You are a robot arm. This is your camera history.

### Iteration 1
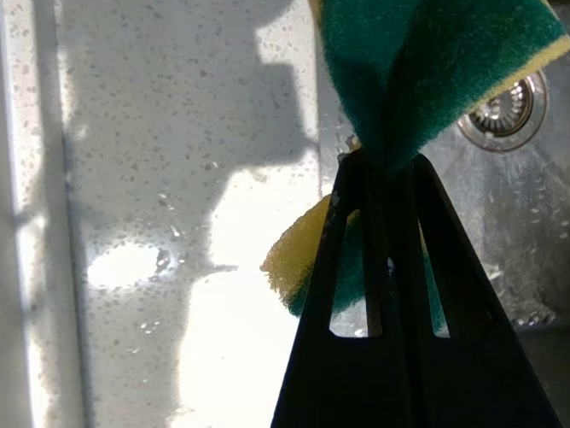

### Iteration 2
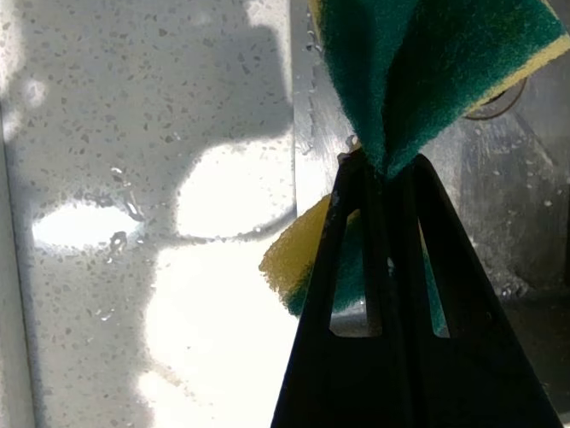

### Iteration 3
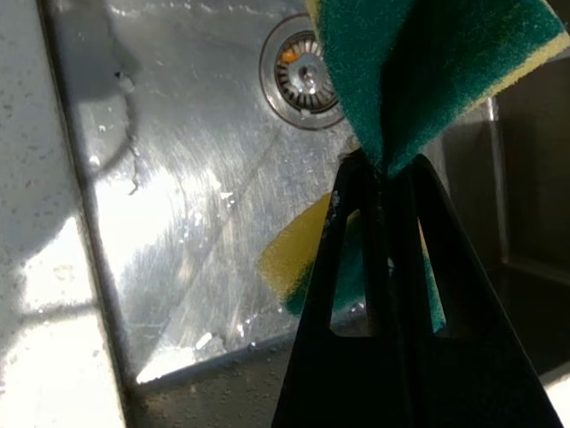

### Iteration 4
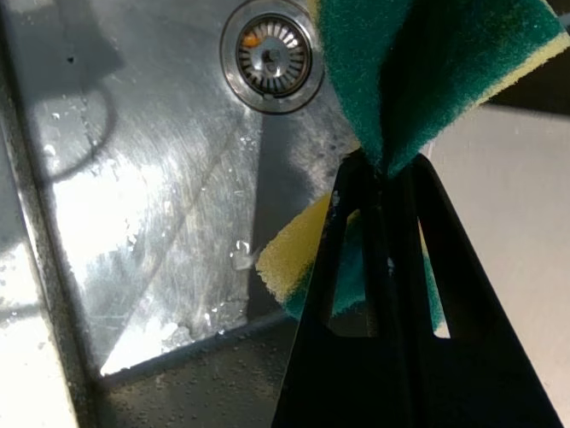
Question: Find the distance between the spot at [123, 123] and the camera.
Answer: About 48.0cm

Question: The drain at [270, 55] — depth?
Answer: About 52.8cm

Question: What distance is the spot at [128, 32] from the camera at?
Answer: About 47.1cm

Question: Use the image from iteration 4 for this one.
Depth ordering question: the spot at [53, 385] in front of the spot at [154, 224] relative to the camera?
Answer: Yes

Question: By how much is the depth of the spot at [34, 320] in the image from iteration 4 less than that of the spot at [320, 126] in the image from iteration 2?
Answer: 24.9cm

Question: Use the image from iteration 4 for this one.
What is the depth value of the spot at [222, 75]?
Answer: About 51.1cm

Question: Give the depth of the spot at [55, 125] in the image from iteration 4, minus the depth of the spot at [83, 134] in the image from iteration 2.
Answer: 15.5cm

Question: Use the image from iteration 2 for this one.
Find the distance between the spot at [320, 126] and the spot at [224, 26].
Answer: About 23.5cm

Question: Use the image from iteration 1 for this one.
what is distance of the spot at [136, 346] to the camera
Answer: About 35.2cm

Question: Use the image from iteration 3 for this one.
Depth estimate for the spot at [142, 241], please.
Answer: About 49.2cm

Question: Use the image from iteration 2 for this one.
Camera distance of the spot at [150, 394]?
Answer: About 33.5cm

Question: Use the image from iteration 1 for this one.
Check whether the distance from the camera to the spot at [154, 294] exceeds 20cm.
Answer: Yes

